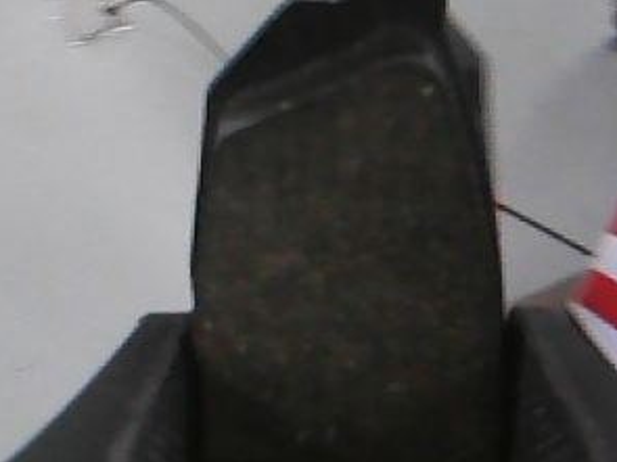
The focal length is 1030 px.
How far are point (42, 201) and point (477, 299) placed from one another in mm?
1544

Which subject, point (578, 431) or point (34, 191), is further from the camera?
point (34, 191)

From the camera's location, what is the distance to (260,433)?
13.0 centimetres

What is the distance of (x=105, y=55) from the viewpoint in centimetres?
187.4

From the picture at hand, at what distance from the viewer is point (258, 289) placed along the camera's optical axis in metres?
0.125

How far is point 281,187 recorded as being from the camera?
0.126 m

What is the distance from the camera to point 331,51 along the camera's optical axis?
0.126 m

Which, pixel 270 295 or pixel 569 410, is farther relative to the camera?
pixel 270 295

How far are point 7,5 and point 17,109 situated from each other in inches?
13.23

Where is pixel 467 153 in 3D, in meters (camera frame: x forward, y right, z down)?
(0.124, 0.019, -0.009)

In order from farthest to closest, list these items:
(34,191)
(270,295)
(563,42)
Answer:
(563,42) → (34,191) → (270,295)

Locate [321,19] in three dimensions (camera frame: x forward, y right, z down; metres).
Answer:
(0.129, 0.002, -0.027)

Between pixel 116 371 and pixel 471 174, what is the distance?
0.048 m

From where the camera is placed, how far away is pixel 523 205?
1.593 meters

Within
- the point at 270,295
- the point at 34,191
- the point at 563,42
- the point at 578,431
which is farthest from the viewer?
the point at 563,42

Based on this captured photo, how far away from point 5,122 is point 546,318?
171.7cm

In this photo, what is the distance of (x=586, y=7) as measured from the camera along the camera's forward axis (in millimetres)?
1966

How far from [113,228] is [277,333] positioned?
1.468 m

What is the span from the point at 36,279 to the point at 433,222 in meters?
1.433

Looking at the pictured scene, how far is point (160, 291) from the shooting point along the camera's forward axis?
147.5 cm

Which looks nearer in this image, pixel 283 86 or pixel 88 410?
pixel 88 410

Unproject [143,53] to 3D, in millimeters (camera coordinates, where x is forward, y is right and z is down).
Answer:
(1878, -302, -325)

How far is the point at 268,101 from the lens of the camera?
0.127 m
